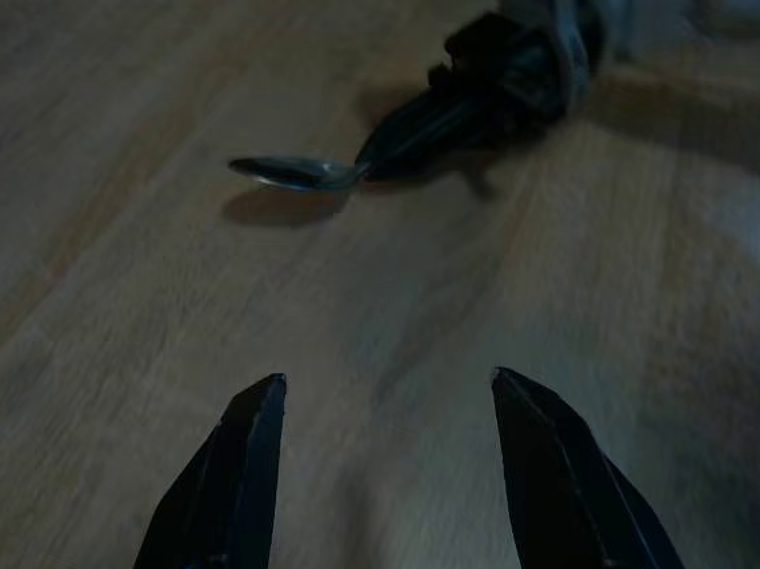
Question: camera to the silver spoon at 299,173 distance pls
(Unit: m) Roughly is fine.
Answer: Approximately 0.26 m.

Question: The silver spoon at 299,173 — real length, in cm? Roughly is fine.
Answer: About 7 cm, I think.

